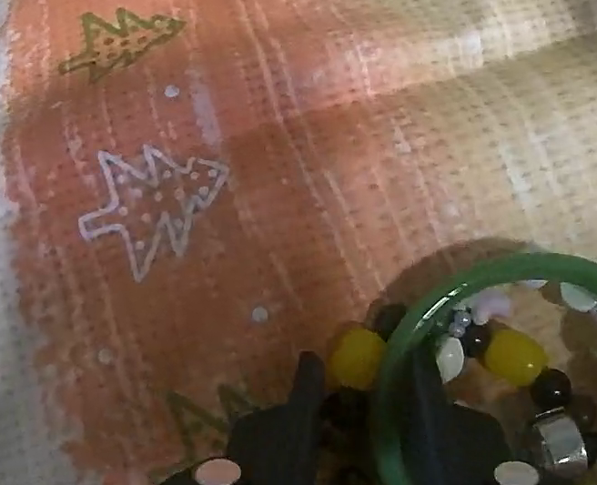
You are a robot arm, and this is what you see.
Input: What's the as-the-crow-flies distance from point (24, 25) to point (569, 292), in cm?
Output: 19.0 cm
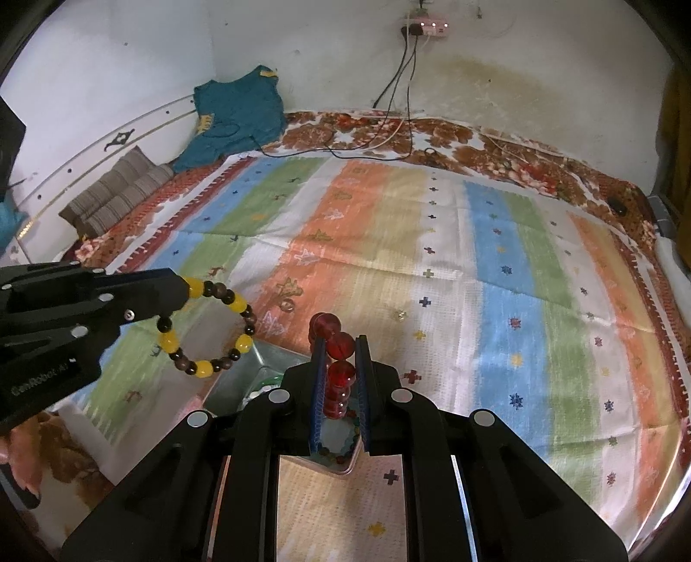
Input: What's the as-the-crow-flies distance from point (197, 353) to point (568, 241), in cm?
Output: 75.8 cm
